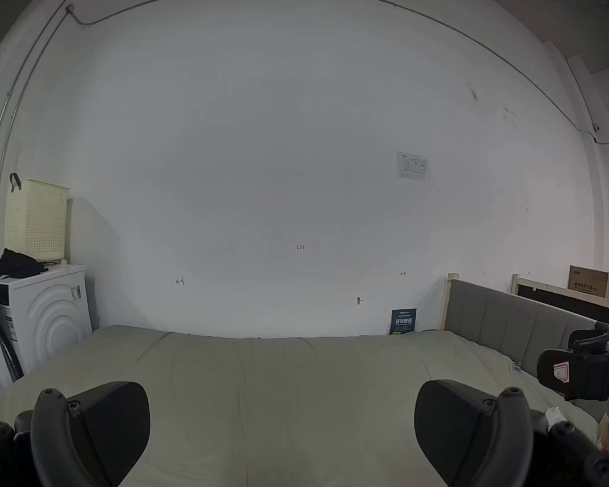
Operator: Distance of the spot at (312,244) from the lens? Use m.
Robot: 1.22
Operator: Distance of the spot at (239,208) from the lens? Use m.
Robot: 1.17
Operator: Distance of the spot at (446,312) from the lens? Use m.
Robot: 1.23
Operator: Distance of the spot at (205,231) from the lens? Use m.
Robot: 1.15
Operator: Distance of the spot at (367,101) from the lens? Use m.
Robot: 1.26
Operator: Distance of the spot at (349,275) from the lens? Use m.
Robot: 1.25
